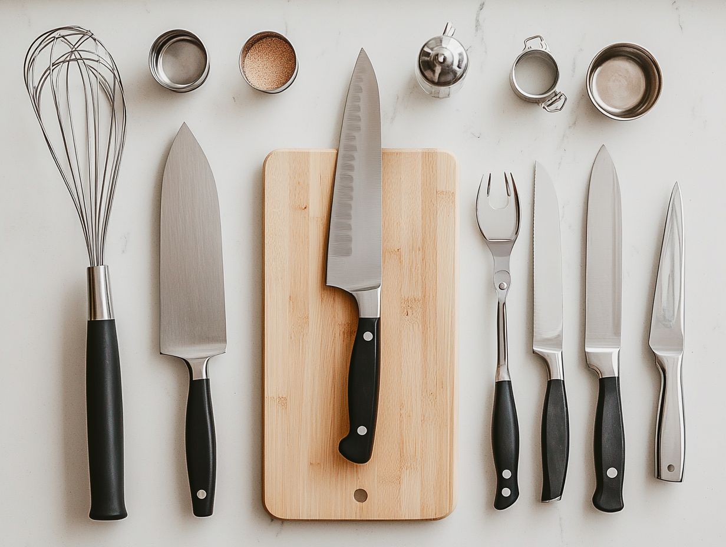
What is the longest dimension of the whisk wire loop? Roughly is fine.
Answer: Roughly 184 mm.
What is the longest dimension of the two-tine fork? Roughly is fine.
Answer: Roughly 251 mm.
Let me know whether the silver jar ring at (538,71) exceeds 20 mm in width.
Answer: yes
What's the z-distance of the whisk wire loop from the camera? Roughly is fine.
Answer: 689 mm or so.
